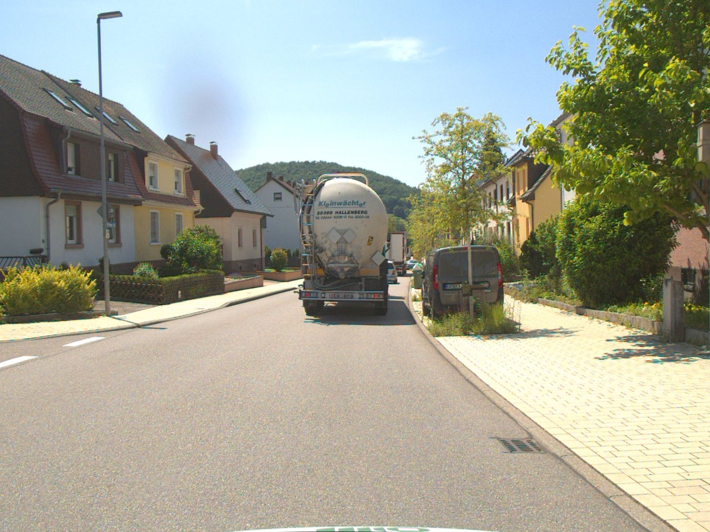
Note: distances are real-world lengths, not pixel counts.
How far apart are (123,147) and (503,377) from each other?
2611cm

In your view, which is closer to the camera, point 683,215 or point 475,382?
point 475,382

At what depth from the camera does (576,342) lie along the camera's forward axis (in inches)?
507

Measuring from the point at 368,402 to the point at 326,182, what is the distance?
11965 millimetres

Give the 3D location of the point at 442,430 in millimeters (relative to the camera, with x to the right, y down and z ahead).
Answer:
(822, 1475, 6785)

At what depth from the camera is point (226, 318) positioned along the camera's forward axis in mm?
20178

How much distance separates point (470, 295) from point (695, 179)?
5.27 metres

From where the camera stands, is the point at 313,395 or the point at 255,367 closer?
the point at 313,395

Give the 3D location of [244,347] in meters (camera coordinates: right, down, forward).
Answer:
(-2.06, 1.45, 13.33)

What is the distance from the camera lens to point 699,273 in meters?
17.9

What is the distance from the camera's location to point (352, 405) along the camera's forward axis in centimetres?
793

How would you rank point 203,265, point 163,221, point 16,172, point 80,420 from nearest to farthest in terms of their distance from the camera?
point 80,420 < point 16,172 < point 203,265 < point 163,221

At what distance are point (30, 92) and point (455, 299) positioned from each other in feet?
68.6

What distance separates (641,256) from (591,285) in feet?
5.11

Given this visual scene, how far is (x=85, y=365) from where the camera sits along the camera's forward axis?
429 inches

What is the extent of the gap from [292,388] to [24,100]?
73.7 ft

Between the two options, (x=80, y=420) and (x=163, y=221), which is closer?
(x=80, y=420)

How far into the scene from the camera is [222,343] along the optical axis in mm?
13956

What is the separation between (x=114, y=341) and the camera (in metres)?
14.1

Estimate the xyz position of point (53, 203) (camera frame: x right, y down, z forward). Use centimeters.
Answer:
(-1125, -224, 2643)

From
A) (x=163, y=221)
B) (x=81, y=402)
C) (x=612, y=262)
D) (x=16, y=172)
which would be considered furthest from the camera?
(x=163, y=221)

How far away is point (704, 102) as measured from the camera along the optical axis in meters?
11.4

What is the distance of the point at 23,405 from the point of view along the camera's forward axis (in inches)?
309
